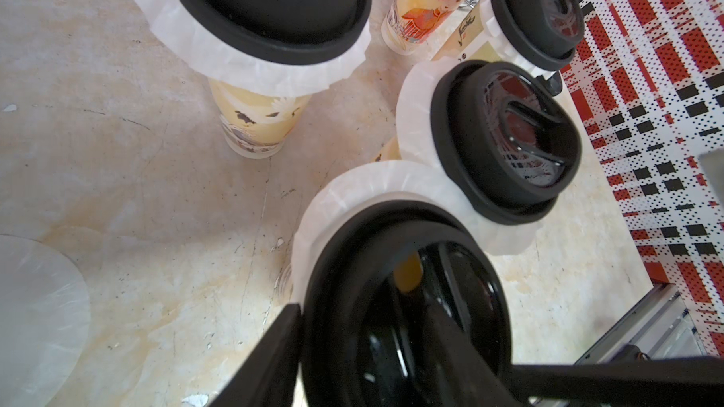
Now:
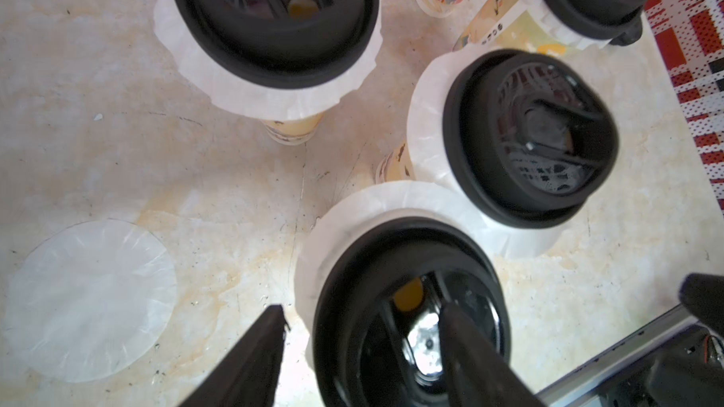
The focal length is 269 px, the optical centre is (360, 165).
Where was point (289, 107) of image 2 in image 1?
[278, 82]
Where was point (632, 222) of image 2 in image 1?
[570, 248]
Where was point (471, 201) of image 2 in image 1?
[464, 193]
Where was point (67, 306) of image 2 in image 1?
out of view
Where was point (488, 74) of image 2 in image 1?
[469, 78]
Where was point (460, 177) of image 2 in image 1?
[452, 169]
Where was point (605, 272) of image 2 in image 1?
[554, 296]
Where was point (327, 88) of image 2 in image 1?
[319, 70]
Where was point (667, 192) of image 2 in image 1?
[593, 222]
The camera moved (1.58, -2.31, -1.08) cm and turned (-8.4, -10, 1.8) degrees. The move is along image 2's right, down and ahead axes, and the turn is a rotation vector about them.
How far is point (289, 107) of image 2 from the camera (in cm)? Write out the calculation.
Match in image 1: (278, 82)
Lens distortion: small
With the camera's turn undone = (278, 82) rotated by (8.4, 10, -1.8) degrees = (321, 43)
Disparity in y = 43 - 107 = -64 px
Pixels from centre = 43 - 165 = -122 px
Depth = (focal length * move down - pixels from centre * move ahead) / disparity = (269 * (-2.31) - (-122) * (-1.08)) / (-64) = (-621.39 - 131.76) / (-64) = -753.15 / (-64) = 11.8 cm
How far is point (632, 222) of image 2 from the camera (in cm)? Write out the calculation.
Match in image 1: (570, 248)
Lens distortion: small
With the camera's turn undone = (570, 248) rotated by (8.4, 10, -1.8) degrees = (651, 209)
Disparity in x = 651 - 632 = 19 px
Pixels from centre = 651 - 360 = 291 px
Depth = (focal length * move right - pixels from centre * move ahead) / disparity = (269 * 1.58 - 291 * (-1.08)) / 19 = (425.02 - (-314.28)) / 19 = 739.3 / 19 = 38.9 cm
